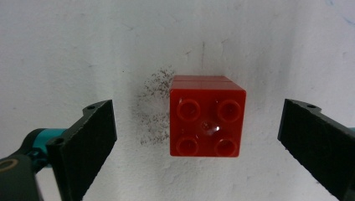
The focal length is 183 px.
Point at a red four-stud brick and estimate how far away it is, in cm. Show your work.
Location: (207, 121)
Edges: (170, 122), (242, 122)
Size in the image = 242 - 170 = 72 px
Real size ≈ 3.0 cm
Depth = focal length × real size / size in the image = 183 × 3.0 / 72 = 7.6 cm
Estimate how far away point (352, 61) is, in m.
0.109
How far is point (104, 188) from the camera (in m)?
0.138
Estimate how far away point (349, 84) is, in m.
0.113
